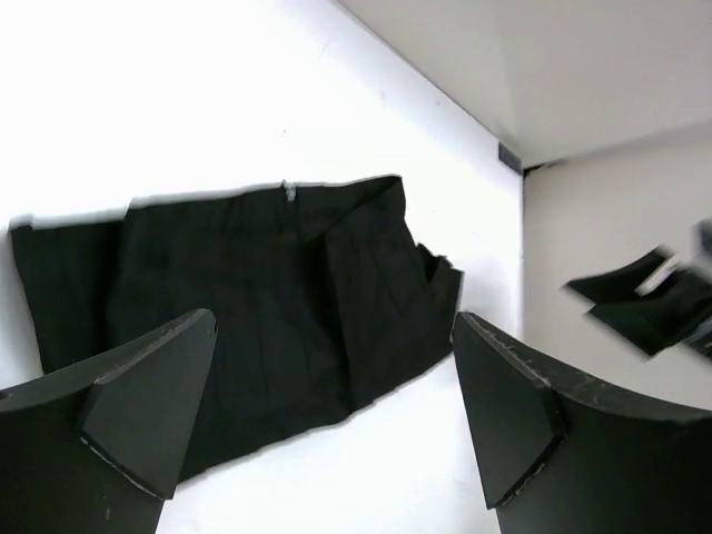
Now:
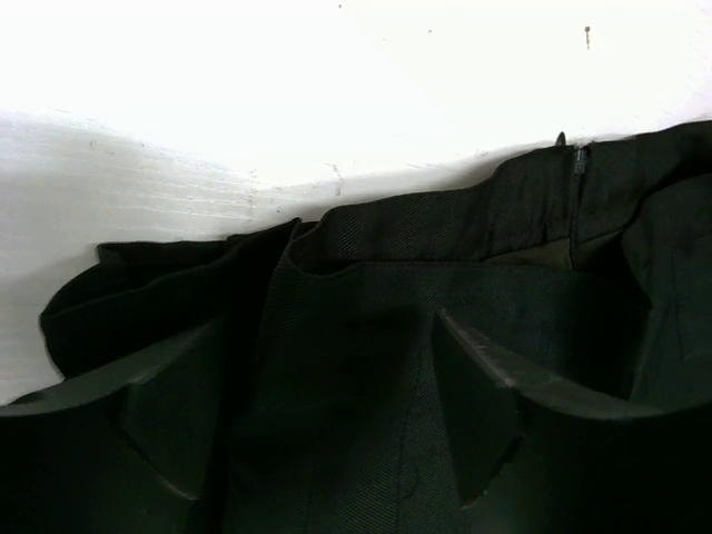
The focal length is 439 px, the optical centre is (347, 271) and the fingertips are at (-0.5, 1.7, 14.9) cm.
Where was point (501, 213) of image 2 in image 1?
[251, 216]
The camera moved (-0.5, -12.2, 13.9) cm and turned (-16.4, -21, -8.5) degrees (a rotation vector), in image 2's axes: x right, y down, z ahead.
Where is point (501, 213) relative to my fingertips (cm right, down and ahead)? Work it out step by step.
In image 1: (251, 216)
Lens distortion: small
With the camera's turn undone = (251, 216) rotated by (16.4, 21, 8.5) degrees = (433, 77)
Shift in y = 77 - 213 = -136 px
Pixels from centre = 77 - 271 = -194 px
Depth = (focal length · move down - pixels from centre · move ahead) / shift = (439 · (-12.2) - (-194) · 13.9) / (-136) = (-5355.8 - (-2696.6)) / (-136) = -2659.2 / (-136) = 19.6 cm
Right of the camera = (x - centre x) · depth / focal length = (501 - 347) · 19.6 / 439 = 6.9 cm
Down from the camera = (y - centre y) · depth / focal length = (213 - 271) · 19.6 / 439 = -2.6 cm
Offset = (right, down, depth) - fingertips = (6.9, -2.6, 19.6) - (-0.5, 1.7, 14.9) = (7.4, -4.3, 4.7) cm
Is that point where the fingertips would close? no
